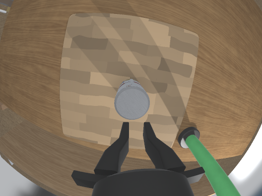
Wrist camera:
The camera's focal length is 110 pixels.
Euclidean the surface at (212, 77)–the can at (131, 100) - 317 mm
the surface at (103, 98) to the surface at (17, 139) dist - 711 mm
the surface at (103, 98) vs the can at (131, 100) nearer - the can at (131, 100)
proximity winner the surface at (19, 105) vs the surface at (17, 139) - the surface at (19, 105)
